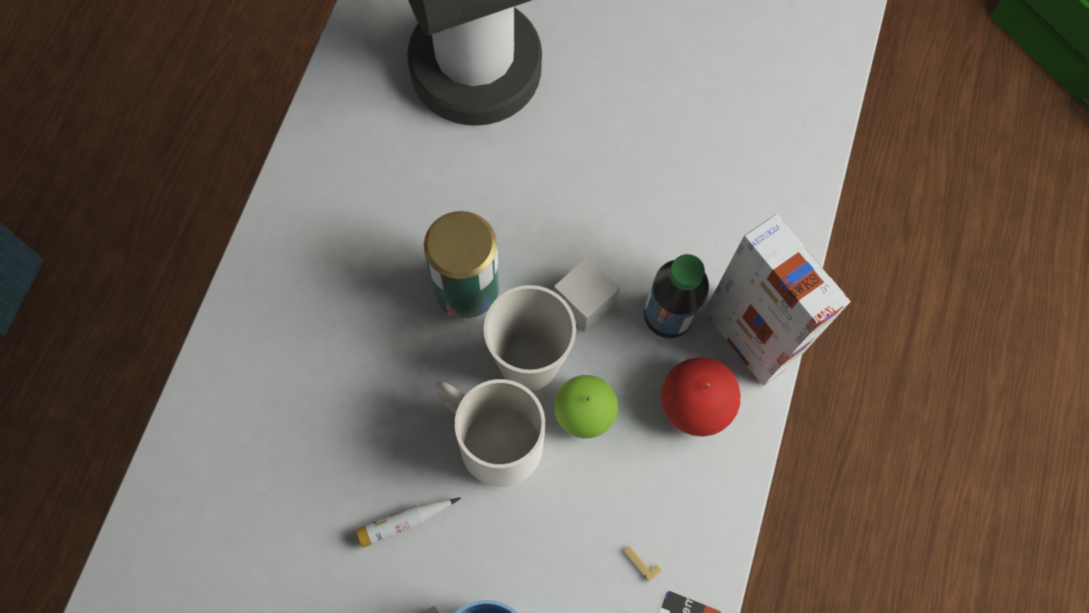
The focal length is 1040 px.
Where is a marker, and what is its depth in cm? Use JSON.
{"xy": [400, 522], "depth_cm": 95.6}
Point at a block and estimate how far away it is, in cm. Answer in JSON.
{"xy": [587, 292], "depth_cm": 100.5}
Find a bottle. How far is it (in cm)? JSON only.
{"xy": [676, 296], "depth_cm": 94.6}
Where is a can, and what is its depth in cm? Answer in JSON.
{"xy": [463, 263], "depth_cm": 92.9}
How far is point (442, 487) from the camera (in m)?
0.99
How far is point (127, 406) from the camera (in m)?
1.96
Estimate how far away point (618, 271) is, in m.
1.06
